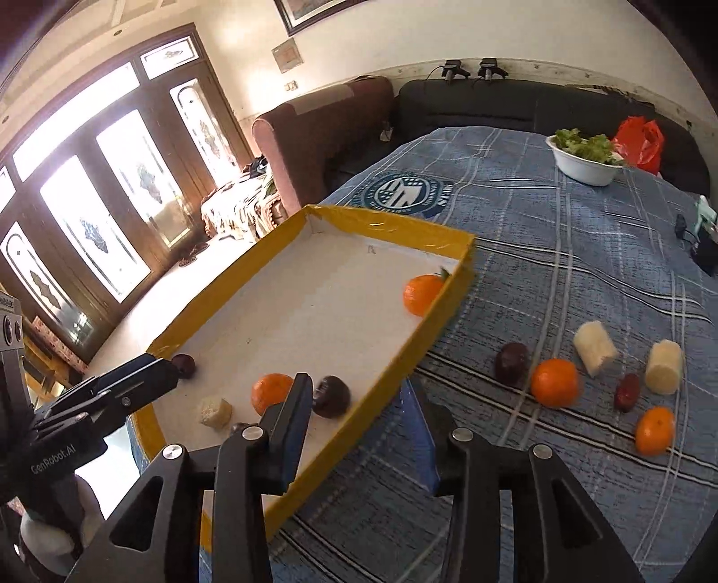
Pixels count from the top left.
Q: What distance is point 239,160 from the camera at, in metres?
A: 2.704 metres.
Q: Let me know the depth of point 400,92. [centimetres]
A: Looks like 122.2 centimetres.
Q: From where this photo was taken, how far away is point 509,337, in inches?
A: The depth is 7.5 inches.
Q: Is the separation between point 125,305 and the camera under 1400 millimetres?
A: no
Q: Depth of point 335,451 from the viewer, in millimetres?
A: Estimated at 143 millimetres.
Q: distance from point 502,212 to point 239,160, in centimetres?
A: Roughly 331.3 centimetres in a straight line.
